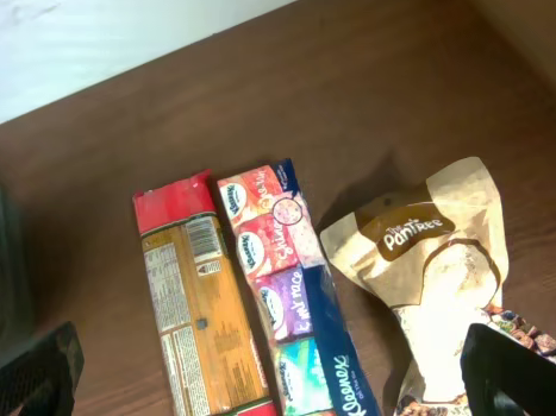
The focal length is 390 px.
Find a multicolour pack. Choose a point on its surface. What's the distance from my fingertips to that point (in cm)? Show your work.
Where the fingertips would meet: at (272, 342), depth ≈ 9.5 cm
Multicolour pack: at (319, 374), depth ≈ 28.2 cm
Ahead = object depth - fingertip depth = 28.2 - 9.5 = 18.7 cm
Right of the fingertips ≈ 3.5 cm
Down from the fingertips ≈ 9.3 cm
Distance = sqrt(ahead^2 + right^2 + down^2) = sqrt(18.7^2 + 3.5^2 + 9.3^2) = 21.2 cm
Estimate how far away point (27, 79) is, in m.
0.496
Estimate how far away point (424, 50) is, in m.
0.468
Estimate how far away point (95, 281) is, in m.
0.413
